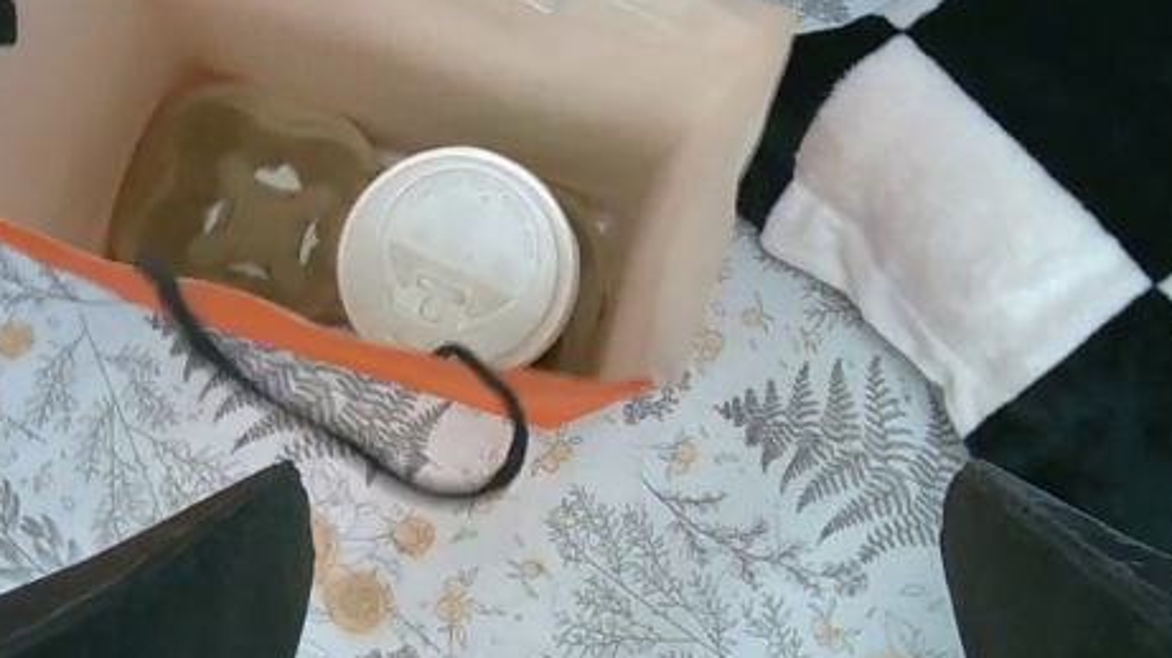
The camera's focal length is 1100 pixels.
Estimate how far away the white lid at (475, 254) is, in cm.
40.5
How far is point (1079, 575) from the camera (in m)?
0.104
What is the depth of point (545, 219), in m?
0.407
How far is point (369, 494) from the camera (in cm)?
52.9
